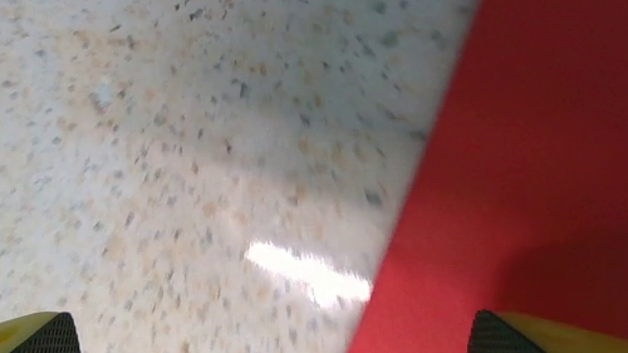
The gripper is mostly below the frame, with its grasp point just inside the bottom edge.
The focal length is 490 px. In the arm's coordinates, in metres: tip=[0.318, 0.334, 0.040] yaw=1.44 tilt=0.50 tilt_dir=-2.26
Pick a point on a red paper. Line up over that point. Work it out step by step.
Red paper: pixel (516, 137)
Going straight down, the gripper lands at: (328, 270)
Gap right in the picture ≈ 0.040 m
Gap up in the picture ≈ 0.035 m
Picture right, in the arm's axes = (cos(yaw), sin(yaw)) = (cos(1.44), sin(1.44)) = (0.130, 0.991)
Picture up, in the arm's axes = (-sin(yaw), cos(yaw)) = (-0.991, 0.130)
Move = gap right × picture right + gap up × picture up = 0.040 × (0.130, 0.991) + 0.035 × (-0.991, 0.130) = (-0.029, 0.044) m
New position = tip + move = (0.318, 0.334) + (-0.029, 0.044) = (0.289, 0.378) m
Length of the move = √((-0.029)² + 0.044²) = 0.053 m
Lined up to begin with (within 0.02 m)? 0.053 ≥ 0.02, so no
